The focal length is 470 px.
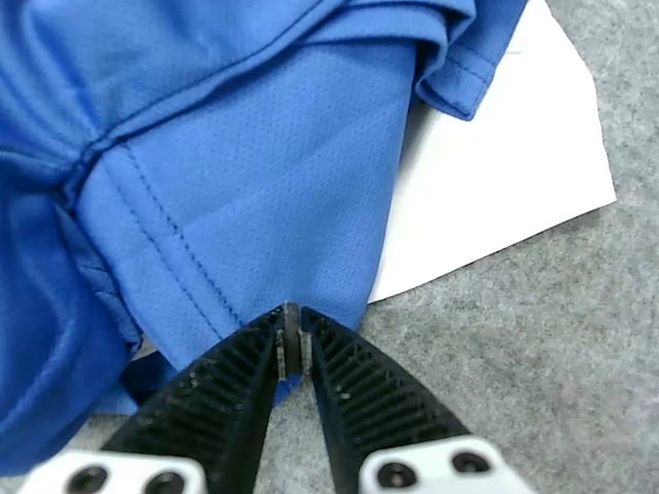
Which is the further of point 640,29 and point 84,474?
point 640,29

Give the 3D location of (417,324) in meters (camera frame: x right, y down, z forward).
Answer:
(0.032, 0.026, 0.147)

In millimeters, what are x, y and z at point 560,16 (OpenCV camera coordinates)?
(84, -78, 162)

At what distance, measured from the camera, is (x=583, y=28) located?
16.2 centimetres

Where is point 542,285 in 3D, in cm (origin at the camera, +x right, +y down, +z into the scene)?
(7.2, 1.4, 15.1)

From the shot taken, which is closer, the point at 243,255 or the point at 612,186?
the point at 243,255

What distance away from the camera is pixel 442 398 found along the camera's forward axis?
14.5 centimetres

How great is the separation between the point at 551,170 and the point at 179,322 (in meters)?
0.121

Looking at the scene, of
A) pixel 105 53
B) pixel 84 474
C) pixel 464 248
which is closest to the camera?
pixel 84 474

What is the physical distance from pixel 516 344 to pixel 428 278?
3.5 centimetres

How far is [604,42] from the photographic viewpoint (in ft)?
0.531

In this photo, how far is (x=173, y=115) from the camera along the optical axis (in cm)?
10.2

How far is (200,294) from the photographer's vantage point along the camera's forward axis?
0.355 feet

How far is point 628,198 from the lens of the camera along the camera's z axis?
156 mm

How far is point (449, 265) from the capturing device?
0.482 feet

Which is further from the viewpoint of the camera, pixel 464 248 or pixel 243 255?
pixel 464 248

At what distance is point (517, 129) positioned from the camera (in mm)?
149

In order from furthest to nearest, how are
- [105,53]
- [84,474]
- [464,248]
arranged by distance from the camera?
[464,248] > [105,53] > [84,474]

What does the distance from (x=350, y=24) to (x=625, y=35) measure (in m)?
0.119

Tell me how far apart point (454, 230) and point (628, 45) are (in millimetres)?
93

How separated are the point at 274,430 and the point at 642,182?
144 mm

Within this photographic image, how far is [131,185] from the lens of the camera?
0.342 ft

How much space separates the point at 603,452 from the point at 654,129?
4.24 inches
